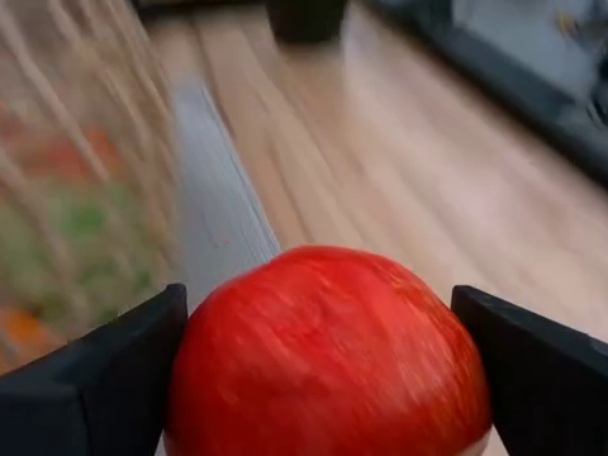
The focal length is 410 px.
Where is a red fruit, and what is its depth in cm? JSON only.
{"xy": [328, 362], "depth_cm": 7.6}
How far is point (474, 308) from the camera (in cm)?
9.6
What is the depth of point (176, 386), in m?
0.086
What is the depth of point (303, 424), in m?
0.071
